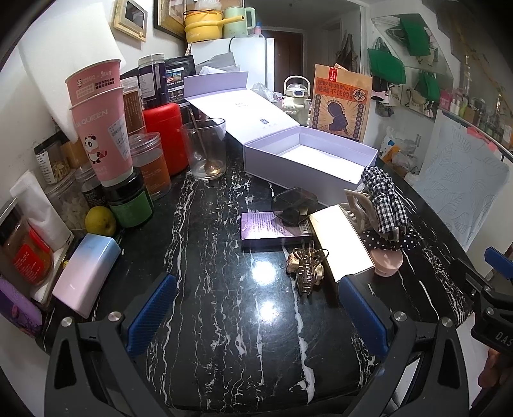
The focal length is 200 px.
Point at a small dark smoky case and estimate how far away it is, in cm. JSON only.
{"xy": [293, 204], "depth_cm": 23.4}
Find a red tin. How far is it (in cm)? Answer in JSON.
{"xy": [165, 136], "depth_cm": 33.4}
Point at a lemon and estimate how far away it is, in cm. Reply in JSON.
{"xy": [99, 220], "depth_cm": 22.6}
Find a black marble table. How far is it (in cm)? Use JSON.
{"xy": [205, 289], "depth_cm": 20.2}
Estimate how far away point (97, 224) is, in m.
0.22
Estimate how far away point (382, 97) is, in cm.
141.2
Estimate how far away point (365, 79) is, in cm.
33.4
